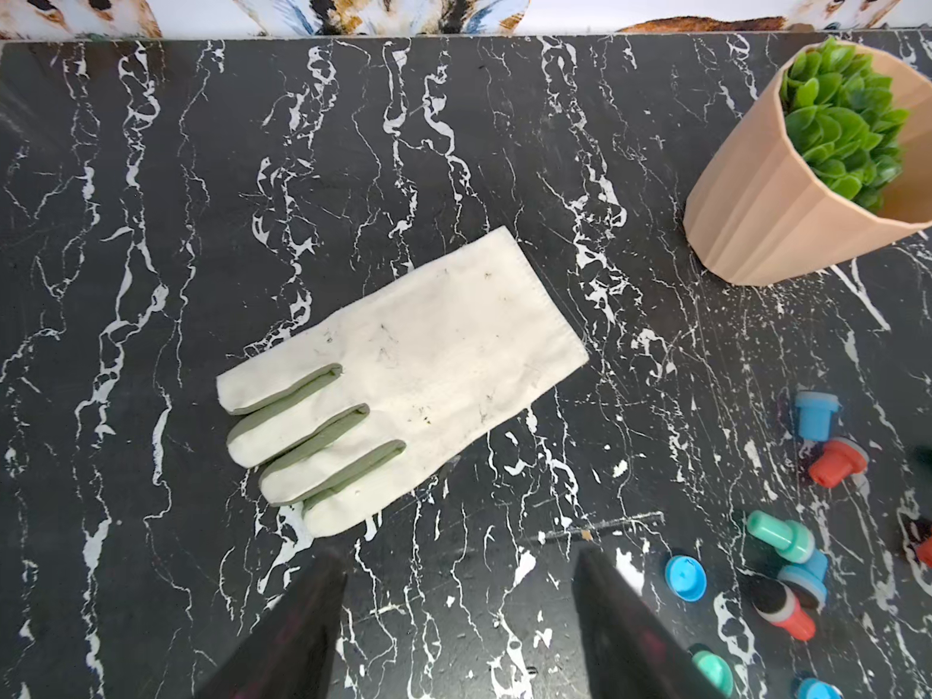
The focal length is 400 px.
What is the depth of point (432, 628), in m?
0.26
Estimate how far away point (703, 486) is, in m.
0.31
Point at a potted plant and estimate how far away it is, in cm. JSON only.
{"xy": [786, 212], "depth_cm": 26.2}
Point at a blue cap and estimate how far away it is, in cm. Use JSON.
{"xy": [683, 568], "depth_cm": 28.5}
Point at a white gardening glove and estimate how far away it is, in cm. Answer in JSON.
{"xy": [426, 362], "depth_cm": 30.1}
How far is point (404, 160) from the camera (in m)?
0.36
